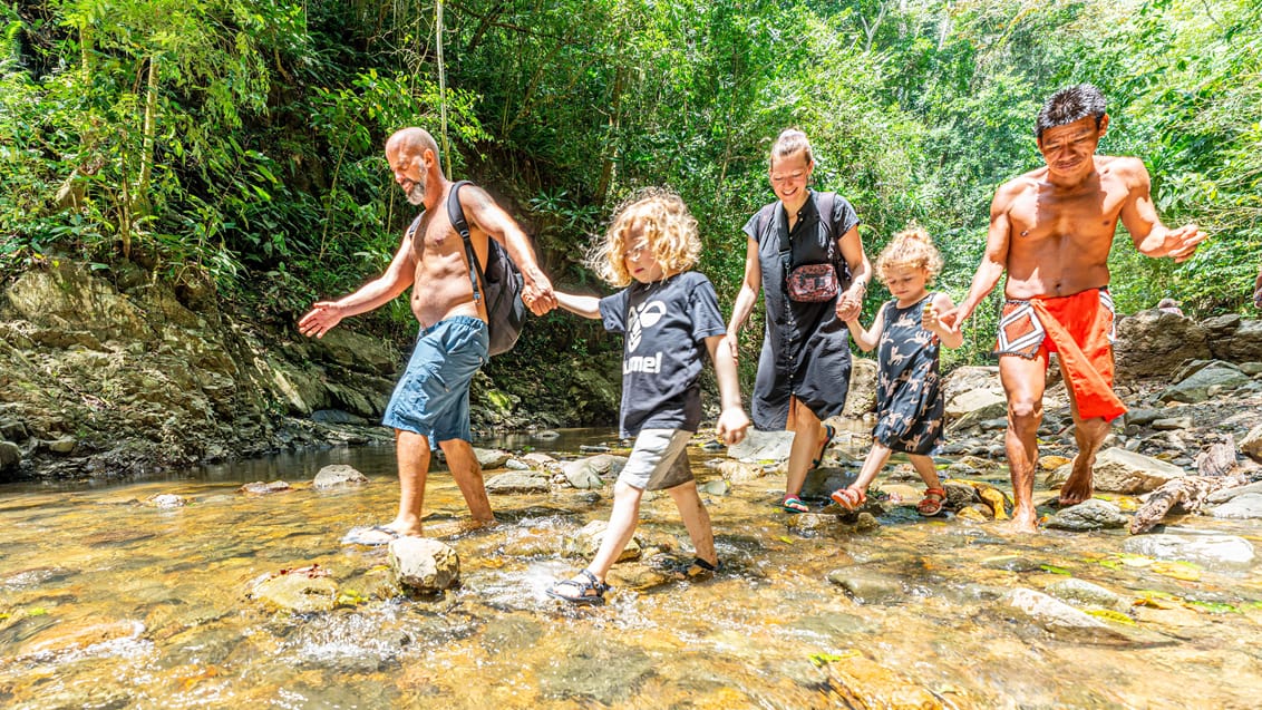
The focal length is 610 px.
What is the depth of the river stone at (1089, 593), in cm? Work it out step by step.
Endpoints: (1045, 588), (1131, 603)
Actual size: about 28.3 cm
Apparent size = sqrt((1131 - 1045)^2 + (603 - 588)^2) = 87 px
Depth = focal length * actual size / apparent size = 610 * 28.3 / 87 = 198.4 cm
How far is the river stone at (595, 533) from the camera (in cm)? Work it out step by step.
Endpoints: (563, 546), (641, 547)
Actual size: about 32.6 cm
Apparent size = sqrt((641 - 563)^2 + (547 - 546)^2) = 78 px
Depth = focal length * actual size / apparent size = 610 * 32.6 / 78 = 254.9 cm
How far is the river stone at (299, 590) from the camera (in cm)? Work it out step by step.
Endpoints: (250, 588), (336, 601)
Actual size: about 27.3 cm
Apparent size = sqrt((336 - 250)^2 + (601 - 588)^2) = 87 px
Depth = focal length * actual size / apparent size = 610 * 27.3 / 87 = 191.4 cm
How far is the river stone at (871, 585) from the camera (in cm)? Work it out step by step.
Endpoints: (829, 572), (902, 597)
Actual size: about 26.9 cm
Apparent size = sqrt((902 - 829)^2 + (597 - 572)^2) = 77 px
Depth = focal length * actual size / apparent size = 610 * 26.9 / 77 = 213.1 cm
